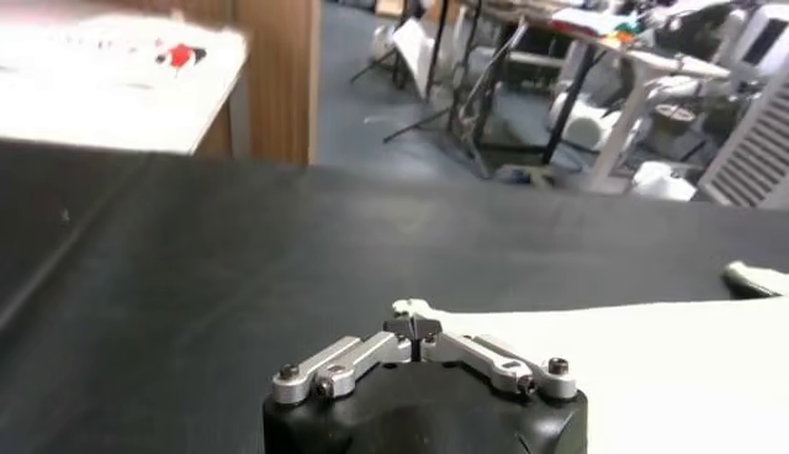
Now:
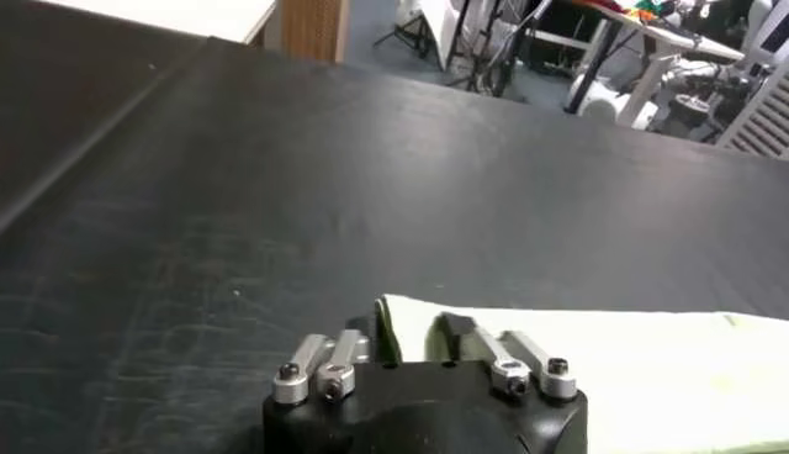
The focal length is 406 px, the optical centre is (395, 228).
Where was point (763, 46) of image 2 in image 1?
[744, 58]
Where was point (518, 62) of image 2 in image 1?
[497, 85]
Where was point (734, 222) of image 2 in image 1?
out of view
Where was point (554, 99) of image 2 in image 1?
[536, 119]
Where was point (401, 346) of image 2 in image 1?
out of view
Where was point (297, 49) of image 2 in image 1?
[268, 114]
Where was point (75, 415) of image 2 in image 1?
out of view
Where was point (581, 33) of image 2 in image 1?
[555, 50]
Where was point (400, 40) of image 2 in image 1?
[376, 73]
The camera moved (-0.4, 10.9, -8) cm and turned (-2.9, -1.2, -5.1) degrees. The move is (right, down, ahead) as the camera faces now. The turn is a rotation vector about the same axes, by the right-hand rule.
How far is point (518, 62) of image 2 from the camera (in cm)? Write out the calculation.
In image 1: (497, 85)
Lens distortion: small
Without the rotation = (497, 85) rotated by (2.9, 1.2, 5.1) degrees = (522, 71)
Shift in y = 71 - 62 = 9 px, too small to triangulate
Estimated depth ~ 363.0 cm
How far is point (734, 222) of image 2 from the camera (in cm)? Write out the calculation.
In image 1: out of view, so can't triangulate
Estimated depth ~ 43.2 cm
